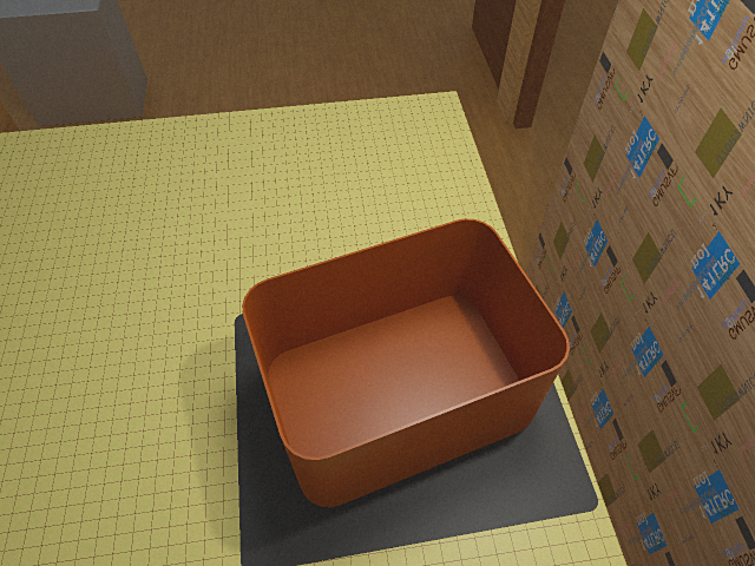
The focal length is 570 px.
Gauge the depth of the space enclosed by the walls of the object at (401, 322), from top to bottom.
approximately 6.6 inches

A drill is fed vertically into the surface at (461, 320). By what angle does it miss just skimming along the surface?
approximately 90 deg

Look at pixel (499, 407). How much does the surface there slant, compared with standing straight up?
approximately 0 deg

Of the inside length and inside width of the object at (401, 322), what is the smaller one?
approximately 8.7 inches

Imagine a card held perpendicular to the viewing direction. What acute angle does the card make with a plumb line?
approximately 54 deg

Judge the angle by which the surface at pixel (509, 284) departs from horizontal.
approximately 90 deg

